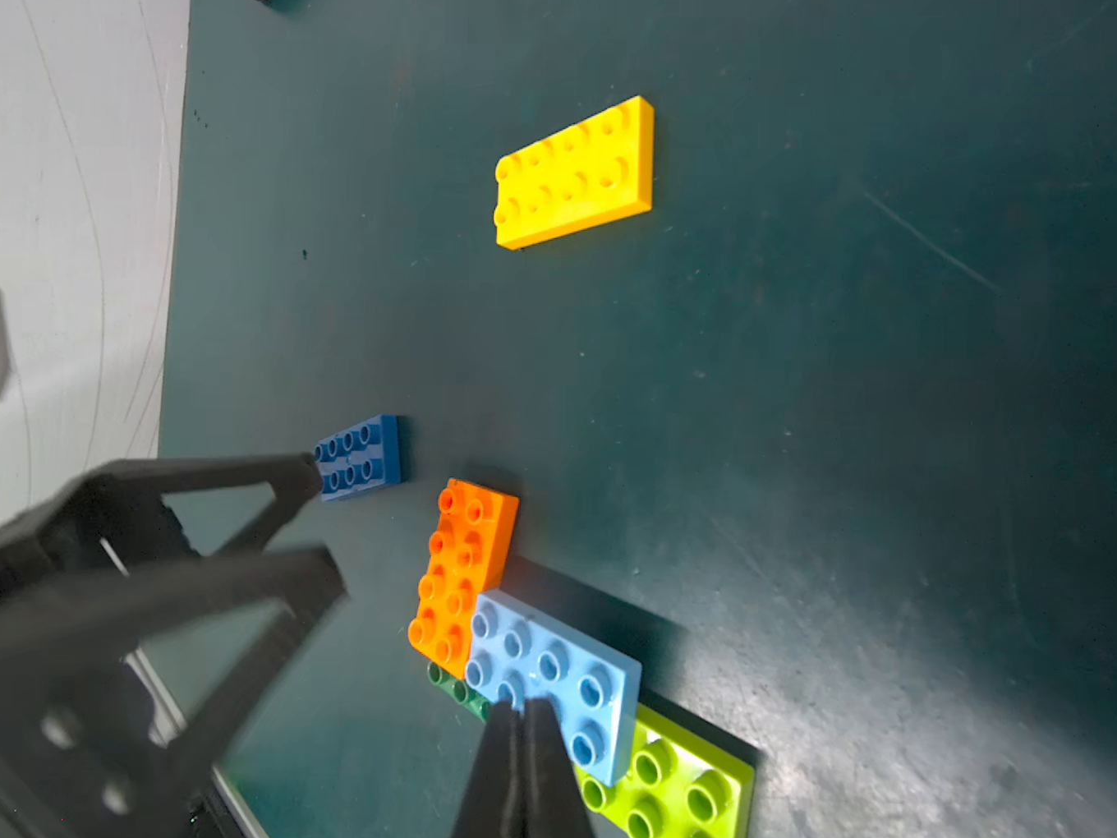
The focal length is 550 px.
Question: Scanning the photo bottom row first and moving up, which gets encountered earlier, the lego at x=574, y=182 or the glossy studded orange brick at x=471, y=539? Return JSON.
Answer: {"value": "the glossy studded orange brick"}

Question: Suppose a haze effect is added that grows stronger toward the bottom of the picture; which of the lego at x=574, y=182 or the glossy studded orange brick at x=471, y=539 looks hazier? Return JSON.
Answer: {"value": "the glossy studded orange brick"}

